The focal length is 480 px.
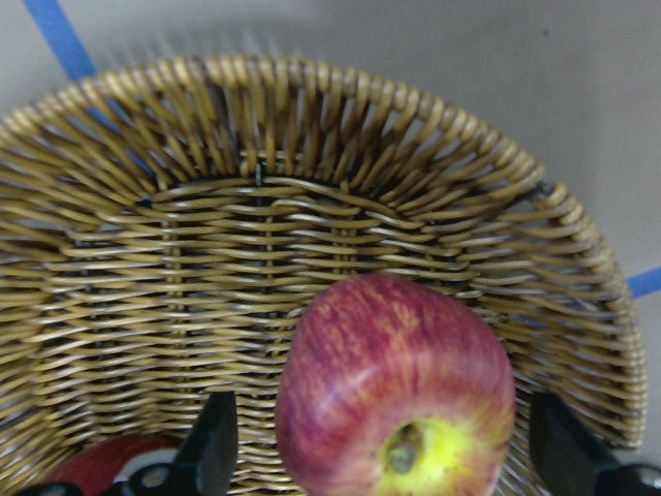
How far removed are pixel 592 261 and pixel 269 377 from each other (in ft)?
0.398

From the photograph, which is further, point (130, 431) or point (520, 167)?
point (130, 431)

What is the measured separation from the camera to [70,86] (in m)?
0.114

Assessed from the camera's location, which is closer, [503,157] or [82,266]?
[503,157]

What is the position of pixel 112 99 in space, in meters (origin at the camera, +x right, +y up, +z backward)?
(-0.054, 0.037, -0.117)

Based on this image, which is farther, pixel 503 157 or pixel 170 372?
pixel 170 372

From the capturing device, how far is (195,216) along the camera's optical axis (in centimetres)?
16.1

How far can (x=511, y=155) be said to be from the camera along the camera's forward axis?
0.121 meters

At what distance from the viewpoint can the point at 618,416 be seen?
0.158m

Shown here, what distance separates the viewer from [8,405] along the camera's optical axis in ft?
0.591

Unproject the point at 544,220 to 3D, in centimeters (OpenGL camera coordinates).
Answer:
(5.9, 0.8, -13.5)

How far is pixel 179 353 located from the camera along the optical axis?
180 millimetres

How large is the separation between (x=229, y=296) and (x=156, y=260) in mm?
28

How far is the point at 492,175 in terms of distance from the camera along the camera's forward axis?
12.9 cm

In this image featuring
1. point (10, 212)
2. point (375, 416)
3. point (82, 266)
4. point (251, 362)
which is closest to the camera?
point (375, 416)

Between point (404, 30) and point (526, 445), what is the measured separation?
160mm

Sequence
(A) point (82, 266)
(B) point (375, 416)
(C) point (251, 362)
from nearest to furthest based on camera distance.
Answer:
1. (B) point (375, 416)
2. (A) point (82, 266)
3. (C) point (251, 362)

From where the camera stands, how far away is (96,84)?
11.3 centimetres

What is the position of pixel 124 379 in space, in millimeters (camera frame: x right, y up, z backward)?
(-81, -51, -187)

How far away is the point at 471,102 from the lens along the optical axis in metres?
0.158

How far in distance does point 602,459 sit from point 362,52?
5.10 inches

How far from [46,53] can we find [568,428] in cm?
18.6
